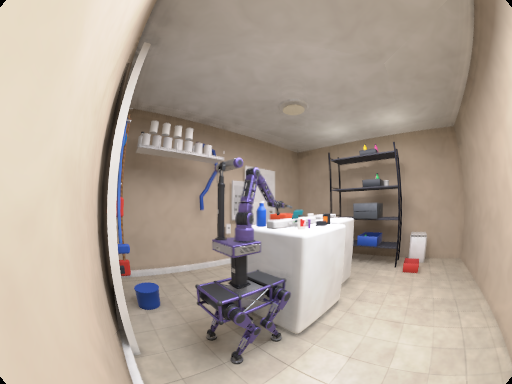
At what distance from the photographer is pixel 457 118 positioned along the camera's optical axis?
6.030ft

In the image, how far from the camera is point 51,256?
0.535 feet

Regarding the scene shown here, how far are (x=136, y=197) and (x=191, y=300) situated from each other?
1.705 m

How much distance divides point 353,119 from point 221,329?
361.4 cm

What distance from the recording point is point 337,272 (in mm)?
1743

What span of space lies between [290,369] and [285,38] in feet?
8.744

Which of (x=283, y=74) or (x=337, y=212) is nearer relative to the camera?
(x=283, y=74)

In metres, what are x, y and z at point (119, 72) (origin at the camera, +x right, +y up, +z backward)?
(-0.809, 0.708, -0.762)

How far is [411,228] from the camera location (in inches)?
115.66

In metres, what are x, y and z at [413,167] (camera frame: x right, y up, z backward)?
(3.257, 0.507, -2.965)

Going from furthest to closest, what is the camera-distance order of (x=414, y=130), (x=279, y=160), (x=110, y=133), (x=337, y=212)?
(x=279, y=160) > (x=337, y=212) > (x=414, y=130) > (x=110, y=133)

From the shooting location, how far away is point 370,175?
372.2 centimetres

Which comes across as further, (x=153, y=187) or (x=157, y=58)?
(x=153, y=187)

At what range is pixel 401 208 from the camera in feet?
9.644

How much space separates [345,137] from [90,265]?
4540 mm

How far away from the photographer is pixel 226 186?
3.640 metres

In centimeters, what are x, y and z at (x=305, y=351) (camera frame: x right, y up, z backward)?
(37.6, -121.2, -105.2)

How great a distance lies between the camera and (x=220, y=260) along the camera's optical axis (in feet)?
11.071

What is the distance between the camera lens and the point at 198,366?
0.868 metres

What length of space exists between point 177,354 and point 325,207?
14.349 ft

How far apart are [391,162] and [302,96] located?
100.79 inches

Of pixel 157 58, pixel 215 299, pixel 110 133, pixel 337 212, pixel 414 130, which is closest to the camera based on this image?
pixel 215 299

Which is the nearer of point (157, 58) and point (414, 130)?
point (157, 58)
